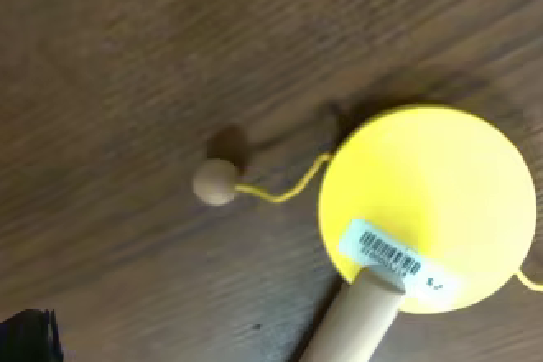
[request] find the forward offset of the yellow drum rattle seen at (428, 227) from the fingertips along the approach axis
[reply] The axial distance from the jaws to the yellow drum rattle seen at (428, 227) is 0.031 m.
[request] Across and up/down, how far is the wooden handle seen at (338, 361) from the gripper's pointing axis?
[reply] The in-plane displacement from the gripper axis to the wooden handle seen at (338, 361) amounts to 0.007 m right and 0.033 m down.
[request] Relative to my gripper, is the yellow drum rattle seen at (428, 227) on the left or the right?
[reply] In the photo, the yellow drum rattle seen at (428, 227) is found to the right of the gripper.
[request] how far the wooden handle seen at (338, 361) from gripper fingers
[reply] The wooden handle seen at (338, 361) is located 0.041 m from the end effector's fingertips.
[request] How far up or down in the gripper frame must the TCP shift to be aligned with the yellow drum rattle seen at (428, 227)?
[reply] Aligning the fingers with the yellow drum rattle seen at (428, 227), as seen in the wrist camera, takes a vertical move of 0.002 m up.
